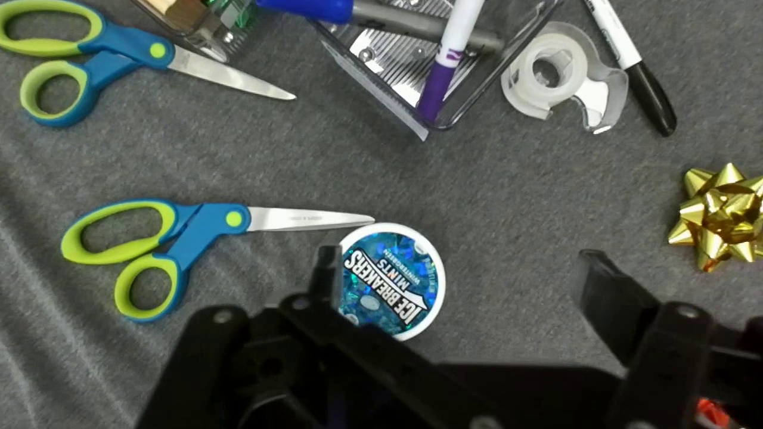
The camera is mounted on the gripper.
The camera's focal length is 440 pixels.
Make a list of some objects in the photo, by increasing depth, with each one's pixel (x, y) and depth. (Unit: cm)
- purple white marker: [440, 79]; 26.2 cm
- round mint container: [394, 277]; 28.0 cm
- clear plastic container: [219, 32]; 28.3 cm
- gold gift bow: [721, 217]; 28.7 cm
- blue green scissors: [186, 232]; 28.8 cm
- blue green scissors: [120, 50]; 28.8 cm
- clear plastic container: [394, 69]; 28.9 cm
- black white marker: [651, 97]; 29.1 cm
- clear tape dispenser: [601, 90]; 29.5 cm

